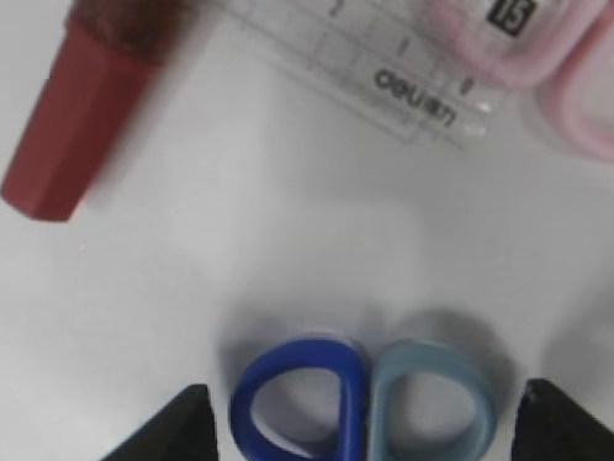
measured fingertip distance to the red glue stick at pixel (x=85, y=107): 7.1 cm
